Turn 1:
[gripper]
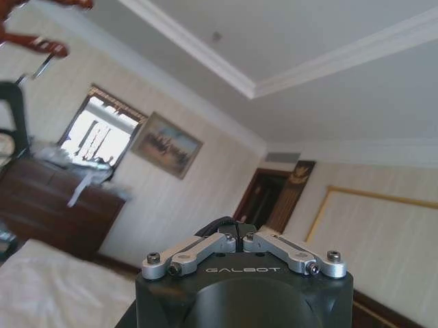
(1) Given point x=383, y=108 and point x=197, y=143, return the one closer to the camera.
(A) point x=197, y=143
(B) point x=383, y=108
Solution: B
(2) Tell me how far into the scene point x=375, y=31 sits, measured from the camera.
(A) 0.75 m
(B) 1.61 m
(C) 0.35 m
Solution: B
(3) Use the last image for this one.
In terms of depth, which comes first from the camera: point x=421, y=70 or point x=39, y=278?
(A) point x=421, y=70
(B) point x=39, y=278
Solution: B
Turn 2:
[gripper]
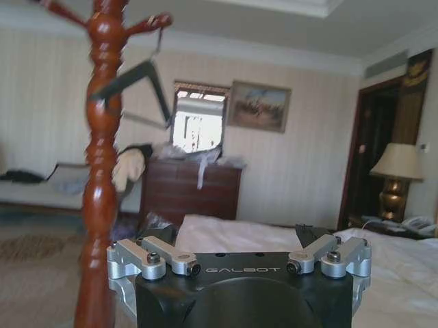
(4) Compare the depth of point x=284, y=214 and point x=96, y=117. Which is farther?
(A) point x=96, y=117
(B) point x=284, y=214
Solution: B
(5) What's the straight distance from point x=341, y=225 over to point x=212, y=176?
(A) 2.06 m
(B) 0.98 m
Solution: A
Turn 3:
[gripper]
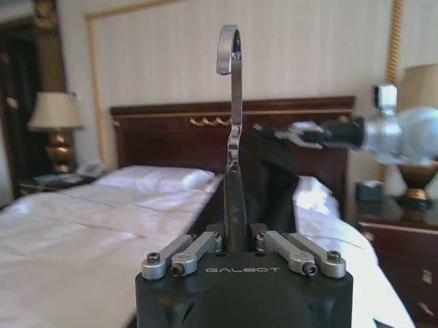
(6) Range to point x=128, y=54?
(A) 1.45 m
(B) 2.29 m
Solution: B
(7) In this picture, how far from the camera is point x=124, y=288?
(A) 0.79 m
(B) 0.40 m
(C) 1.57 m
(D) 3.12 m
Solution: A
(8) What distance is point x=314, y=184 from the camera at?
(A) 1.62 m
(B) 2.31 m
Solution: A
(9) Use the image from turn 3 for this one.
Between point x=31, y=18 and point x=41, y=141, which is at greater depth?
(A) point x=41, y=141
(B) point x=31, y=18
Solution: A
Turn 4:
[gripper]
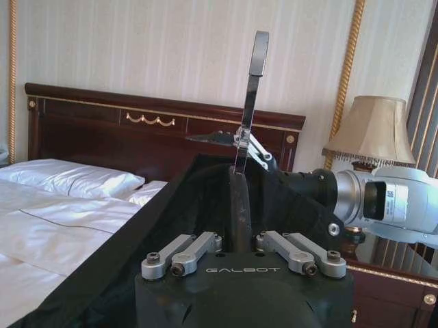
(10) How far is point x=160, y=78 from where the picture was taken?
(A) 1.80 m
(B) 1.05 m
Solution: A
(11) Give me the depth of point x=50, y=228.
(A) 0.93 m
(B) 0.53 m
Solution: A
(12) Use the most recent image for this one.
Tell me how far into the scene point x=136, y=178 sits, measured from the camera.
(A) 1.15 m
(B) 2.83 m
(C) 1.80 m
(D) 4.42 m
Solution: C
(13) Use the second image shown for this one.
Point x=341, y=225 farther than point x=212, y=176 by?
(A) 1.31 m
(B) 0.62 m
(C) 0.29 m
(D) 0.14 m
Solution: B
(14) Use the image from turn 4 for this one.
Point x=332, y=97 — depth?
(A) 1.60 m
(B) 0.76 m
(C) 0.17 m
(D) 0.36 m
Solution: A
